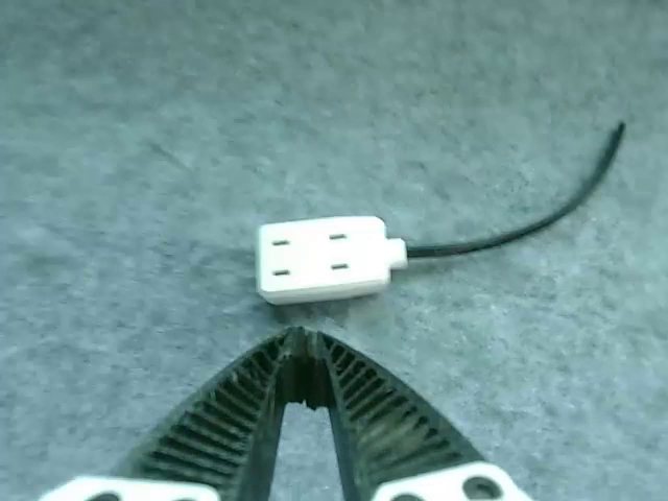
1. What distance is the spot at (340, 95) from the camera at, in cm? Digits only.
23.6
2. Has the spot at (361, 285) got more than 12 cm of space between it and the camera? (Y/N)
Y
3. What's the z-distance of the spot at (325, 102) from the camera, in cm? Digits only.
23.5
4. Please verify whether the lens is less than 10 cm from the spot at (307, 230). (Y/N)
N
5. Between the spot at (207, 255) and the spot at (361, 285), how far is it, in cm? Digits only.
7.5
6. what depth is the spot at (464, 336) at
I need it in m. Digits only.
0.187
